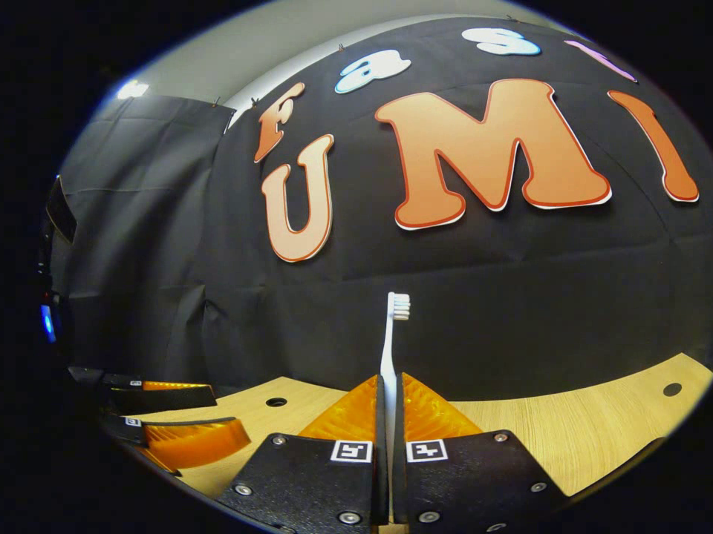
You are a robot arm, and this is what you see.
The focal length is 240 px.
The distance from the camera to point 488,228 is 0.30 m.
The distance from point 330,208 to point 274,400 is 0.53 m.
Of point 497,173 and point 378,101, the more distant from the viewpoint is point 378,101.
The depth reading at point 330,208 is 0.48 m.
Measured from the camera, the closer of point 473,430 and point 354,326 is point 473,430.
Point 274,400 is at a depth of 0.48 m.
